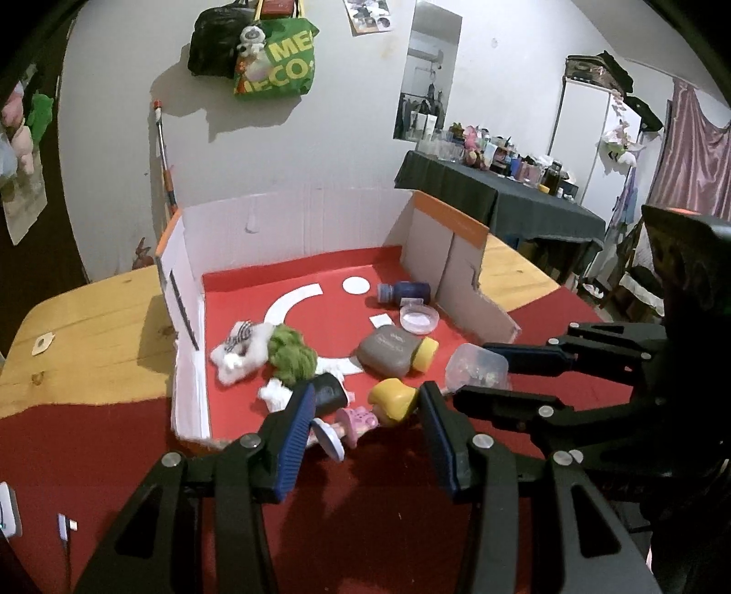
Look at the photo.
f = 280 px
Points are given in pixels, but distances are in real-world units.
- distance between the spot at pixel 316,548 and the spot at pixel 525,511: 15 cm
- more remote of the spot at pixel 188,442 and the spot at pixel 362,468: The spot at pixel 362,468
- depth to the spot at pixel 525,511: 15 cm
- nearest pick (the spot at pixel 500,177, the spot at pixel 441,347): The spot at pixel 441,347
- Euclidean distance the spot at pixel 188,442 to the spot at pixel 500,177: 154 cm
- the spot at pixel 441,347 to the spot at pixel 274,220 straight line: 22 cm
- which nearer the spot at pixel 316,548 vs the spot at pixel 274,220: The spot at pixel 316,548
